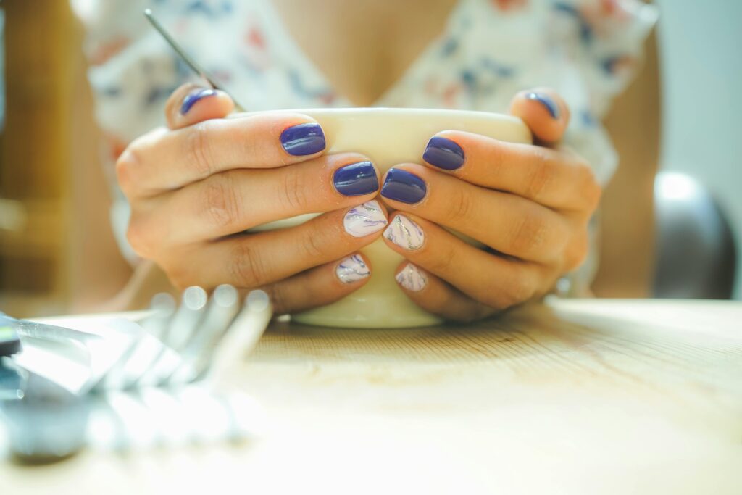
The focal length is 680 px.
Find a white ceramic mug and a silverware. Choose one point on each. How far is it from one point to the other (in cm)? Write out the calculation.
White ceramic mug: pixel (387, 153), depth ≈ 20.9 cm
Silverware: pixel (188, 57), depth ≈ 22.5 cm
Difference across the image ≈ 7.3 cm
Depth difference = 22.5 − 20.9 = 1.6 cm
Straight-line distance = √(difference across the image² + depth difference²) = √(7.3² + 1.6²) = 7.5 cm
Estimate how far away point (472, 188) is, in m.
0.223
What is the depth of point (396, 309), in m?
0.231
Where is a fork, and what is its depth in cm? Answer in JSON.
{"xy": [190, 338], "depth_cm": 17.8}
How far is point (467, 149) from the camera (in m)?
0.211
